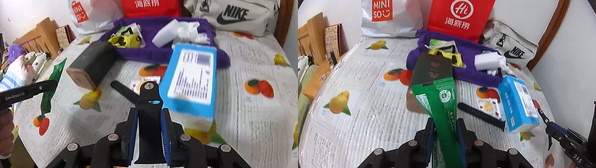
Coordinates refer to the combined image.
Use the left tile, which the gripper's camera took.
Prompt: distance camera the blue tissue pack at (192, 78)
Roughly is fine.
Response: About 20 cm

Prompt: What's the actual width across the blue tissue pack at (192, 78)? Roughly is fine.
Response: About 9 cm

